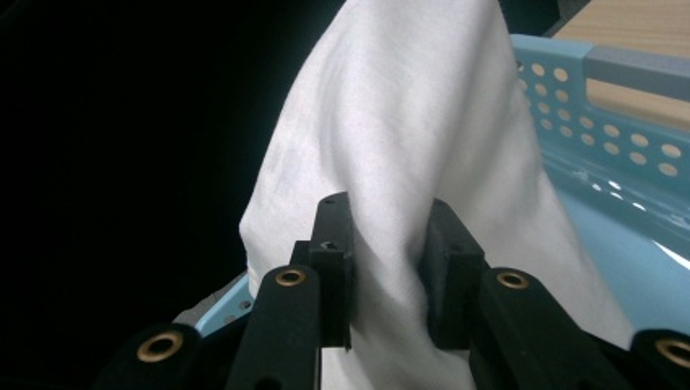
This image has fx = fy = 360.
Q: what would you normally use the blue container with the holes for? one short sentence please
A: it's normally used for holding or carrying things like laundry.
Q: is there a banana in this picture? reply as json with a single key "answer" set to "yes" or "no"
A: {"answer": "no"}
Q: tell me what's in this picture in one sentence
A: a black two-fingered gripper is holding a piece of white cloth, with a light blue plastic basket behind it and a dark area on the left.
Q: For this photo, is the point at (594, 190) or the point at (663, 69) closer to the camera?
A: point at (663, 69)
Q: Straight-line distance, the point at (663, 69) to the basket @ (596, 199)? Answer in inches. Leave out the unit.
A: 3.6
